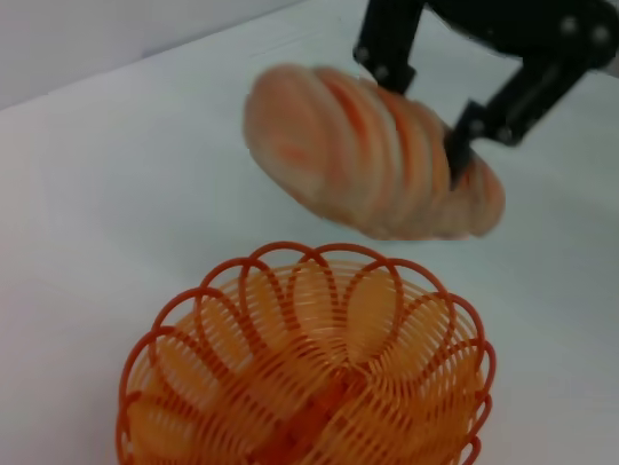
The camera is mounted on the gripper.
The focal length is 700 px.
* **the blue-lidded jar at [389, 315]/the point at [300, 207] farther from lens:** can't see any blue-lidded jar
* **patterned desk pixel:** not in frame
